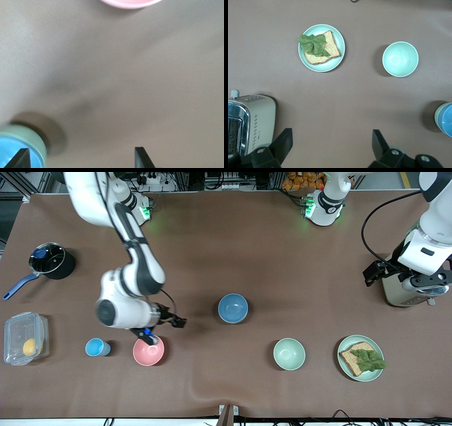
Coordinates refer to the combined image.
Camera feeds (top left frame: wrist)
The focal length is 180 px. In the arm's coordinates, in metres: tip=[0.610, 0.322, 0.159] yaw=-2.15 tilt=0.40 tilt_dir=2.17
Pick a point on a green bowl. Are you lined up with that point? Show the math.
Green bowl: pixel (41, 146)
Going straight down, the gripper lands at: (102, 76)
Gap right in the picture ≈ -0.110 m
Gap up in the picture ≈ -0.129 m
Picture right, in the arm's axes = (cos(yaw), sin(yaw)) = (cos(-2.15), sin(-2.15)) = (-0.547, -0.837)
Picture up, in the arm's axes = (-sin(yaw), cos(yaw)) = (0.837, -0.547)
Move = gap right × picture right + gap up × picture up = -0.110 × (-0.547, -0.837) + (-0.129) × (0.837, -0.547) = (-0.048, 0.163) m
Goal = tip + move = (0.610, 0.322) + (-0.048, 0.163) = (0.562, 0.485) m
Length of the move = √((-0.048)² + 0.163²) = 0.170 m
Lined up (within 0.02 m)? 0.170 ≥ 0.02, so no
